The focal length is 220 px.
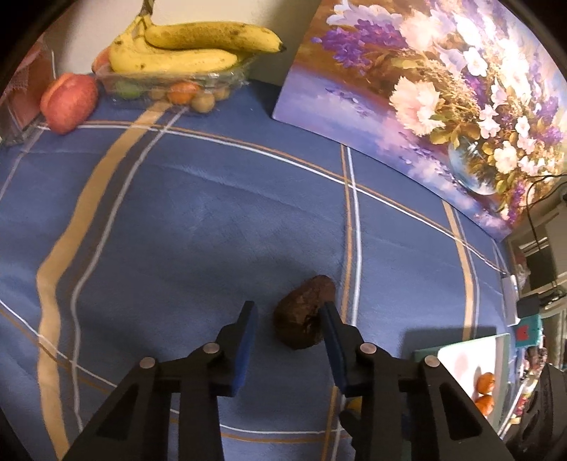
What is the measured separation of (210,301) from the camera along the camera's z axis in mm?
130

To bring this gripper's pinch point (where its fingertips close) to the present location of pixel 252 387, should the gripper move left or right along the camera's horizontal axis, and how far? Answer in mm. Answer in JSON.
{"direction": "left", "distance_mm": 22}

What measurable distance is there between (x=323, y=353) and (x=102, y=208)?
0.20 meters

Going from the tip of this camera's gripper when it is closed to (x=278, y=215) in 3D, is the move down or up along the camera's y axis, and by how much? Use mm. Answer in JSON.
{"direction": "up", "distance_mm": 61}

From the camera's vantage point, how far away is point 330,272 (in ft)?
0.54

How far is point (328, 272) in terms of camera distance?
0.16 metres

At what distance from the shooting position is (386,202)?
220mm

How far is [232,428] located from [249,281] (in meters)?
0.10

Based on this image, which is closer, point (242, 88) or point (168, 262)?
point (168, 262)

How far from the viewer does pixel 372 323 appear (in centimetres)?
16.2

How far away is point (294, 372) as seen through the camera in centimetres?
13.1

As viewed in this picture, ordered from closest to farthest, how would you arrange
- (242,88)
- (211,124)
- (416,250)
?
1. (211,124)
2. (416,250)
3. (242,88)

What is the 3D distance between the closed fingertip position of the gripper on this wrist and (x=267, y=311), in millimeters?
17

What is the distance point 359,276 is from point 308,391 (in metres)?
0.10

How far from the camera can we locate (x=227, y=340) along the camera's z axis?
8.2cm

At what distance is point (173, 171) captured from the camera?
152mm

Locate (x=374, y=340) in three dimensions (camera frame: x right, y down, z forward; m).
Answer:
(0.072, 0.075, 0.157)

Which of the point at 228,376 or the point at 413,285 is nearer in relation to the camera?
the point at 228,376

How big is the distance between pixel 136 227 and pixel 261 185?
105mm

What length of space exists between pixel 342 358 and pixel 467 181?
35.4 centimetres

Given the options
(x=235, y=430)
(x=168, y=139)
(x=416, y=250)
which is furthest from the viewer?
(x=416, y=250)

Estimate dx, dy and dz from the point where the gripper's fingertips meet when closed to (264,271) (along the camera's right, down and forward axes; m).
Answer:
(-0.015, -0.019, 0.018)

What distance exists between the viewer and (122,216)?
126 millimetres

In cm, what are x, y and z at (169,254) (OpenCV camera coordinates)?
(-7.8, 0.3, 13.1)

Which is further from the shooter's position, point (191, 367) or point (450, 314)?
point (450, 314)

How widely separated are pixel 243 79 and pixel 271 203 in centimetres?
16.6

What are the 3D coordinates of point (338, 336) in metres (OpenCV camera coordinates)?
(0.023, 0.038, 0.087)
